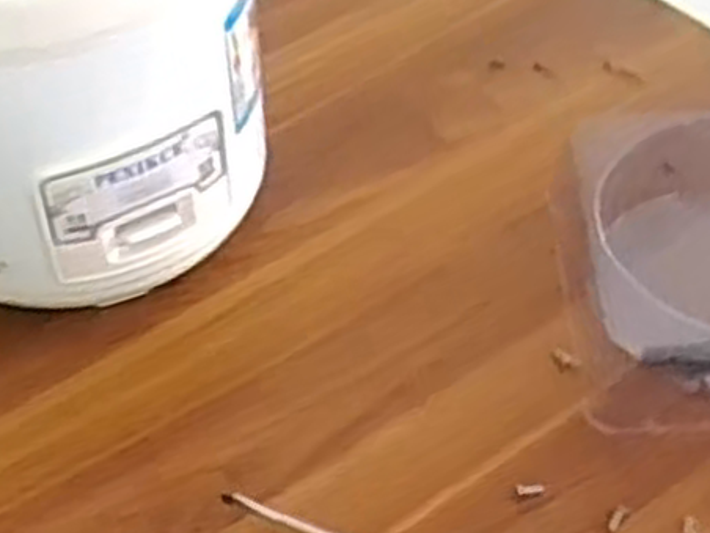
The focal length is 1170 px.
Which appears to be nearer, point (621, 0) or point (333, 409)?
point (333, 409)

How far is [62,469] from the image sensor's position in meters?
0.53

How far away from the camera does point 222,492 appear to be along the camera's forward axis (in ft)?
1.70

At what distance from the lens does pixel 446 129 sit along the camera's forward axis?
0.71 m

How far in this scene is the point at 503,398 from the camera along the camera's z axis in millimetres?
559

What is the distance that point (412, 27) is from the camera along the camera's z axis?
0.79 metres

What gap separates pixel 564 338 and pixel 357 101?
222 mm

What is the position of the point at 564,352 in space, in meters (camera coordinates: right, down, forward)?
(0.101, 0.042, 0.574)

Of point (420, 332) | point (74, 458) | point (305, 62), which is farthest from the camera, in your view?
point (305, 62)

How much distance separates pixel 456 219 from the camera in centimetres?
64.9

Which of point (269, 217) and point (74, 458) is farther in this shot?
point (269, 217)

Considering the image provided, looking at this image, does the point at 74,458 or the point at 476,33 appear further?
the point at 476,33

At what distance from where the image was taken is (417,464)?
1.738ft

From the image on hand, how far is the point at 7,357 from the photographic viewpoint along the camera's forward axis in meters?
0.57

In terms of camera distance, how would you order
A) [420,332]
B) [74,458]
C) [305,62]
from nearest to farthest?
1. [74,458]
2. [420,332]
3. [305,62]

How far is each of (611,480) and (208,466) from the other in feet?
0.60

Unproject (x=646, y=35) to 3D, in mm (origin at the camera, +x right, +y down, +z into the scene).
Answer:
(182, -145, 773)

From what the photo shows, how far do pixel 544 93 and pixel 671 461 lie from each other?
27.2 centimetres

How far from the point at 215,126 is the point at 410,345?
0.14 m

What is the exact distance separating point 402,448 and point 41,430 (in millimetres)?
172

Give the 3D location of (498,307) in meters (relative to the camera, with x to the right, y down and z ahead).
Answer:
(0.072, 0.021, 0.601)

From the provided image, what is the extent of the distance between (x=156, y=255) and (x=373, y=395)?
0.408ft

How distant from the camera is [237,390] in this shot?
560 mm
